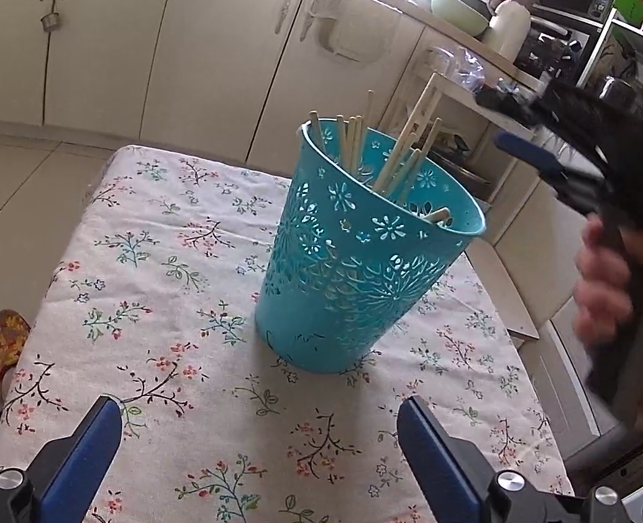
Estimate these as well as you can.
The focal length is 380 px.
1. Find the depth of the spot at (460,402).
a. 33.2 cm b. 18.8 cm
a. 33.2 cm
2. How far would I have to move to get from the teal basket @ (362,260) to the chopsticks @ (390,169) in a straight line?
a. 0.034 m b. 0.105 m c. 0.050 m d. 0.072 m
b. 0.105 m
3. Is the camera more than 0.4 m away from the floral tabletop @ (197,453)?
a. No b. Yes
a. No
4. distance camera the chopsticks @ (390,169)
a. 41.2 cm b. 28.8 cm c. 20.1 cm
b. 28.8 cm
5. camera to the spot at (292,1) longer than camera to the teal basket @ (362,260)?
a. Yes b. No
a. Yes
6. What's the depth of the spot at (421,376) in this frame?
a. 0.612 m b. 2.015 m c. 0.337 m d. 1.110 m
c. 0.337 m
